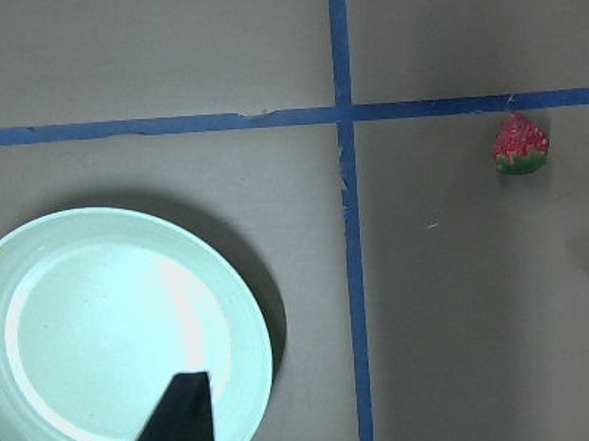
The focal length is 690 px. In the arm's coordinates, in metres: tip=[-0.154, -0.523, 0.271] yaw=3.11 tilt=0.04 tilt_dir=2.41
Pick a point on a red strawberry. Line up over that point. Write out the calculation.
Red strawberry: pixel (520, 150)
Going straight down, the gripper lands at: (382, 185)
Error right in the picture ≈ 0.077 m
Error up in the picture ≈ 0.022 m
Picture right, in the arm's axes = (cos(yaw), sin(yaw)) = (cos(3.11), sin(3.11)) = (-1.000, 0.032)
Picture up, in the arm's axes = (-sin(yaw), cos(yaw)) = (-0.032, -1.000)
Move = error right × picture right + error up × picture up = 0.077 × (-1.000, 0.032) + 0.022 × (-0.032, -1.000) = (-0.078, -0.020) m
New position = tip + move = (-0.154, -0.523) + (-0.078, -0.020) = (-0.232, -0.543) m
Distance to move = √((-0.078)² + (-0.020)²) = 0.081 m
Lined up before moving (within 0.02 m)? 0.081 ≥ 0.02, so no
